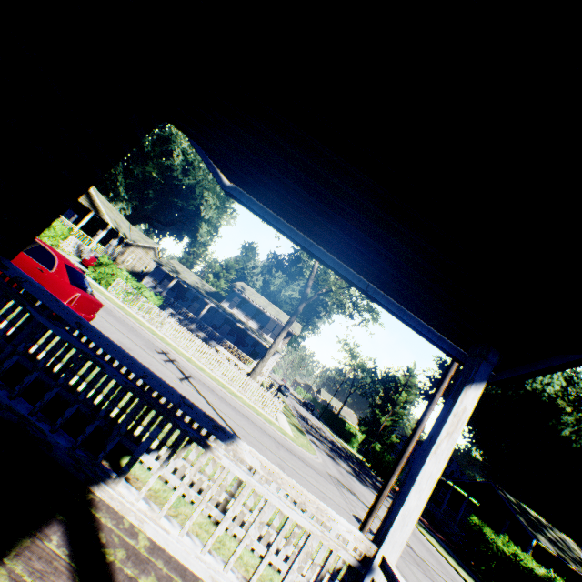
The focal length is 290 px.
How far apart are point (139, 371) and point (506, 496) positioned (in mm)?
37911

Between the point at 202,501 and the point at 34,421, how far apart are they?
1763mm

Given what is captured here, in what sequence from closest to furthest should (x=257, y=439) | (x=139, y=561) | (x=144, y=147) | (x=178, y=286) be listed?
(x=139, y=561), (x=257, y=439), (x=178, y=286), (x=144, y=147)

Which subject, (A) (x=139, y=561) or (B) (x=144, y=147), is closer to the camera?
(A) (x=139, y=561)

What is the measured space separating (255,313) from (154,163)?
155 ft

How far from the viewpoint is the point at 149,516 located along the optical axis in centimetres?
269

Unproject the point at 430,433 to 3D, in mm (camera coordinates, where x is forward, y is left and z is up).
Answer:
(3217, -1543, -1573)

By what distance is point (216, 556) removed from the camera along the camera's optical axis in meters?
2.87

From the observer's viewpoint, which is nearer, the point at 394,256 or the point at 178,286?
the point at 394,256

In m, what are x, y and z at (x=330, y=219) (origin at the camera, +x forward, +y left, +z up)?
(3.24, -0.44, 0.79)

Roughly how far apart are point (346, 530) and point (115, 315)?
16.5 meters

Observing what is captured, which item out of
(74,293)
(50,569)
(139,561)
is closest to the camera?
(50,569)

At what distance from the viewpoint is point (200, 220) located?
7012 cm

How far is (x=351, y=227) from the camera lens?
10.2ft

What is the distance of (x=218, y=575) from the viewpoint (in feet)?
8.68

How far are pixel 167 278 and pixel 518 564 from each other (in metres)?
41.0

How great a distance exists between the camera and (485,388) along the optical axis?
163ft

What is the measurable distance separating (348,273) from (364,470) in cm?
3274

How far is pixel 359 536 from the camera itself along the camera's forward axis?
9.30 ft

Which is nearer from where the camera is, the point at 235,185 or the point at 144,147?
the point at 235,185

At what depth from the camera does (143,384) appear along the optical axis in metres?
5.50

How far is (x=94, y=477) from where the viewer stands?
2.70m

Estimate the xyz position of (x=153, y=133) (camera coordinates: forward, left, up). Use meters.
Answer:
(64.38, 30.48, 34.90)
